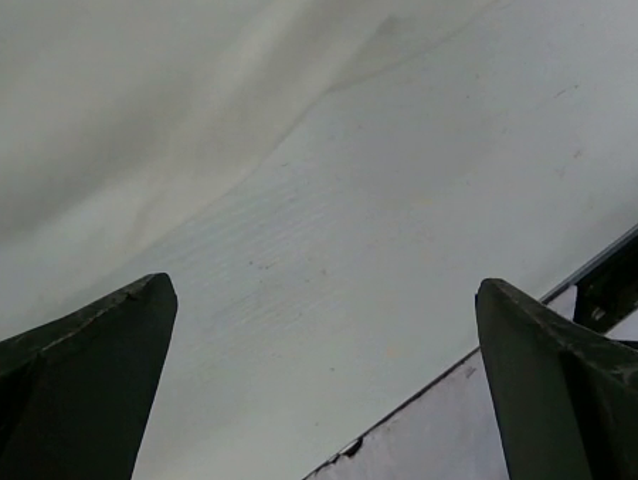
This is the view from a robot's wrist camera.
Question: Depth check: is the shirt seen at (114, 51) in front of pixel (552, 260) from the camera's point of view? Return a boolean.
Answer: true

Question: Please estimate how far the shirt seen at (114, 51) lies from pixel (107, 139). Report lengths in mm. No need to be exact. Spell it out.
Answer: twenty-nine millimetres

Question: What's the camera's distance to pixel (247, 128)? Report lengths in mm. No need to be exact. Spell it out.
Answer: two hundred eleven millimetres

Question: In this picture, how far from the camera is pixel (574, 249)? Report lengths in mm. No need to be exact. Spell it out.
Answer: three hundred ninety-four millimetres

